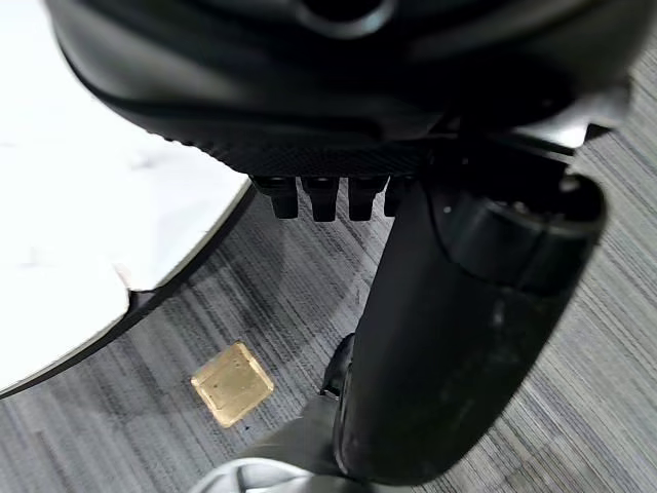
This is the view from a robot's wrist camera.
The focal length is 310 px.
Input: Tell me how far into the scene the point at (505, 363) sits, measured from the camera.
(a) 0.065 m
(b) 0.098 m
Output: (a) 0.065 m
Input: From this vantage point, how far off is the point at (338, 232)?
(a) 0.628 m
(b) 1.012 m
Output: (a) 0.628 m
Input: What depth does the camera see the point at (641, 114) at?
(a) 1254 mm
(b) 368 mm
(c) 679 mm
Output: (c) 679 mm
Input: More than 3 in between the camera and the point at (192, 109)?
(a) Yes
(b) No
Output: (b) No
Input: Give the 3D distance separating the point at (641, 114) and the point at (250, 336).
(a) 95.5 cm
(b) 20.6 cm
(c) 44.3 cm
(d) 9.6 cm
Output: (a) 95.5 cm
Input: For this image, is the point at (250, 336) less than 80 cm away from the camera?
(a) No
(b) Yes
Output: (b) Yes
